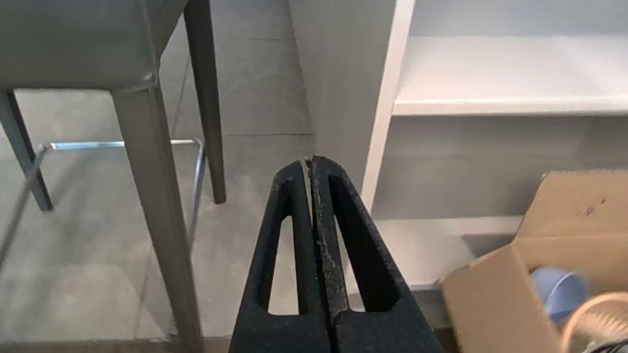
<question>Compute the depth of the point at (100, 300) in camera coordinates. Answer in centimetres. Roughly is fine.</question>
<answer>85</answer>
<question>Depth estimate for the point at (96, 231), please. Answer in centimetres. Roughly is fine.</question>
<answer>98</answer>
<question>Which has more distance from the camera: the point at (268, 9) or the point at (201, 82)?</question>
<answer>point at (268, 9)</answer>
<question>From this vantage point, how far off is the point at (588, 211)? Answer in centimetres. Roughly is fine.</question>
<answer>71</answer>
